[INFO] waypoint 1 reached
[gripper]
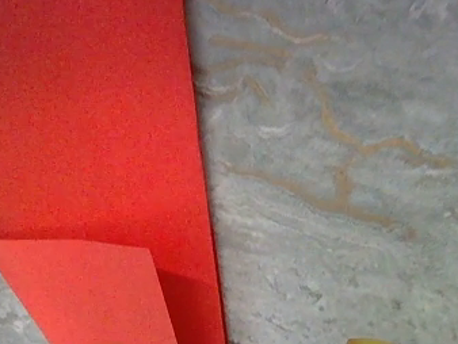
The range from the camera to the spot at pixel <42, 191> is 163 mm.
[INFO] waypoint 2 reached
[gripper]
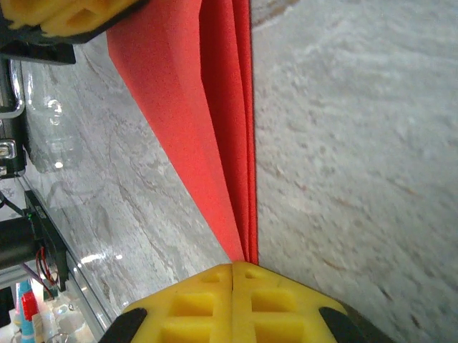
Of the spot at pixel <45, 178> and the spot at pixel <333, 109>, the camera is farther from the spot at pixel <45, 178>.
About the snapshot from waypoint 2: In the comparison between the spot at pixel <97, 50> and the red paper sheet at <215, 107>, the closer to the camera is the red paper sheet at <215, 107>.
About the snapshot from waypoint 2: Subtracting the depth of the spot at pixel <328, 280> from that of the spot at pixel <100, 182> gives 118 mm.
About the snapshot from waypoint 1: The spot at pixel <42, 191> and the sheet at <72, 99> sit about 31 mm from each other.
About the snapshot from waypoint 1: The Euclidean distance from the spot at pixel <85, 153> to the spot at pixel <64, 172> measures 11 mm.
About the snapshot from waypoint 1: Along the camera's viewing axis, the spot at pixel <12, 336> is 176 mm out.
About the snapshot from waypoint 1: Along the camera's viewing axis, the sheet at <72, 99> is 154 mm out.
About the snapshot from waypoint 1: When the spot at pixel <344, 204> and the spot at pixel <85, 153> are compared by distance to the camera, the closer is the spot at pixel <344, 204>.
